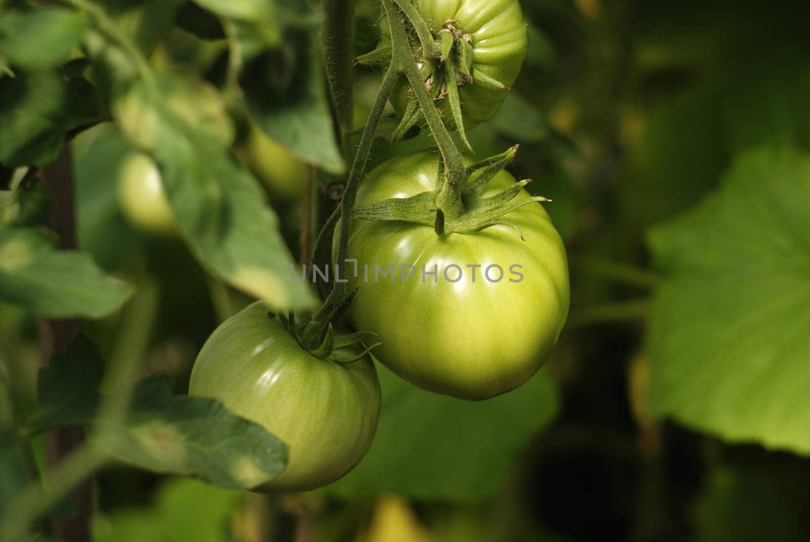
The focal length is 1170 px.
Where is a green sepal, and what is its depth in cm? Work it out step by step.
Pixel: (492, 215)
Edges: (453, 230), (547, 198)
Size in the image = sqrt((547 - 453)^2 + (230 - 198)^2) = 99 px
Actual size ≈ 3.0 cm
Depth = focal length * actual size / size in the image = 1170 * 3.0 / 99 = 35.5 cm
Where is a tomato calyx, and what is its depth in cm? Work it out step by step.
Pixel: (470, 202)
Edges: (353, 218), (548, 199)
Size in the image = sqrt((548 - 353)^2 + (218 - 199)^2) = 196 px
Actual size ≈ 6.0 cm
Depth = focal length * actual size / size in the image = 1170 * 6.0 / 196 = 35.8 cm
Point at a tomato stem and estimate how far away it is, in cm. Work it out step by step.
Pixel: (348, 207)
Edges: (314, 346), (389, 67)
Size in the image = sqrt((389 - 314)^2 + (346 - 67)^2) = 289 px
Actual size ≈ 8.4 cm
Depth = focal length * actual size / size in the image = 1170 * 8.4 / 289 = 34.0 cm
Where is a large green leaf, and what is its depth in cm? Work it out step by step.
Pixel: (156, 424)
Edges: (37, 383), (280, 468)
Size in the image = sqrt((280 - 37)^2 + (468 - 383)^2) = 257 px
Actual size ≈ 6.9 cm
Depth = focal length * actual size / size in the image = 1170 * 6.9 / 257 = 31.4 cm
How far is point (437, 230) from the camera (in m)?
0.352
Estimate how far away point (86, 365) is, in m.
0.339
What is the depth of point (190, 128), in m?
0.274
